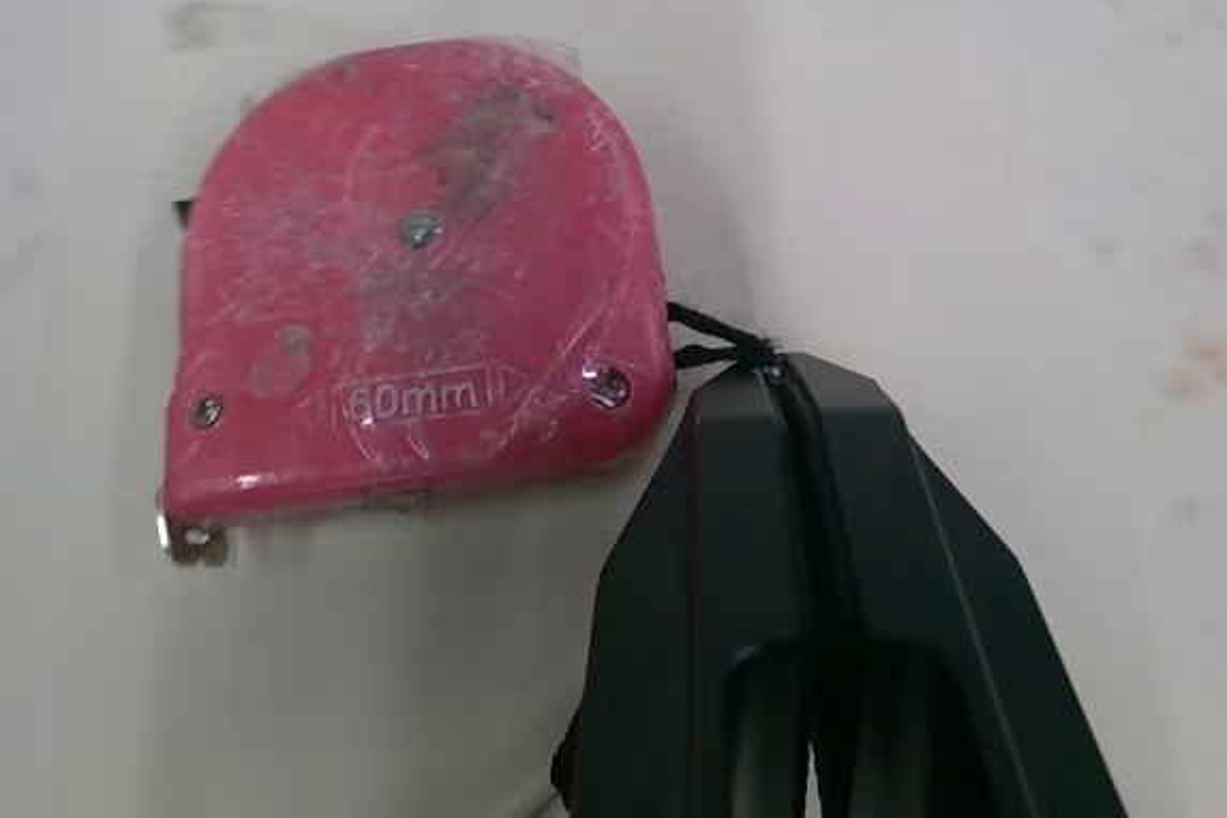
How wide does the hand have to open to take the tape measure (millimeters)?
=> 52
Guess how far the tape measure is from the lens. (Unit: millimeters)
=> 90
